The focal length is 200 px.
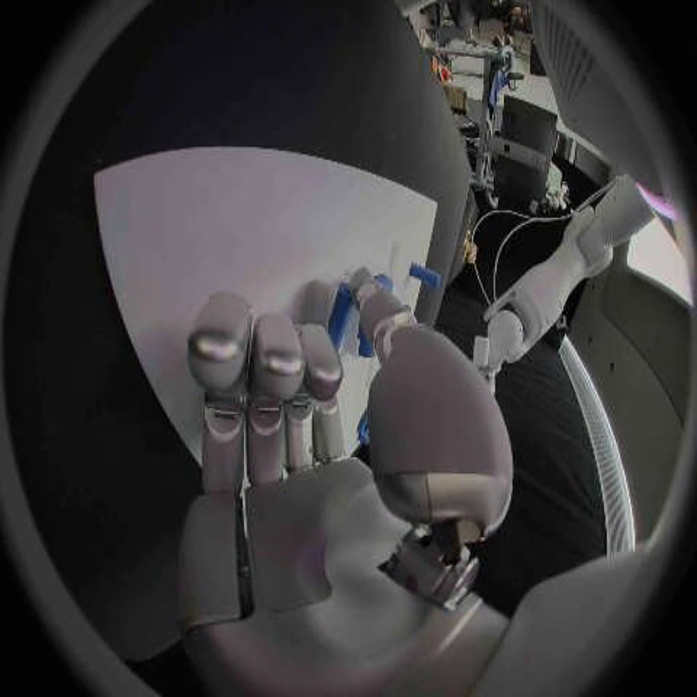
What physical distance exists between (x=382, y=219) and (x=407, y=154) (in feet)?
0.262

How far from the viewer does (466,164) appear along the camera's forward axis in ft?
1.318

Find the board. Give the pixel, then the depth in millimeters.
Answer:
(219, 234), 75 millimeters

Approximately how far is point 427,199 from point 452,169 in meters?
0.166

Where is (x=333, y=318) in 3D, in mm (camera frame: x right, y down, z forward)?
(-8, -17, 148)

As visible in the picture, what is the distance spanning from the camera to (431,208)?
0.277 metres

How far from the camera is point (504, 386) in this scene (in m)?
1.215

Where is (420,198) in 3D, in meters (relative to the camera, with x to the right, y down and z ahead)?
(0.105, -0.164, 0.228)

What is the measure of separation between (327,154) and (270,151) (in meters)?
0.042

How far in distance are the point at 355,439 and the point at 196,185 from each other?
1.225 ft

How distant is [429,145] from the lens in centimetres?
20.3

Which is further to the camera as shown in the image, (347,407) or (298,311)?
(347,407)

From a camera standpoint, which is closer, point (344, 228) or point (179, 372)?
point (179, 372)

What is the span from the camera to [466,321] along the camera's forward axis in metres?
1.840

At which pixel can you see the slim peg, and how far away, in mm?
[344,311], 144 mm

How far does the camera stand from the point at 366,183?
140mm

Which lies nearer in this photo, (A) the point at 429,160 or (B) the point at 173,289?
(B) the point at 173,289

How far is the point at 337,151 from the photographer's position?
4.27 inches

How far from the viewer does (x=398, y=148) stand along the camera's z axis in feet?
0.516
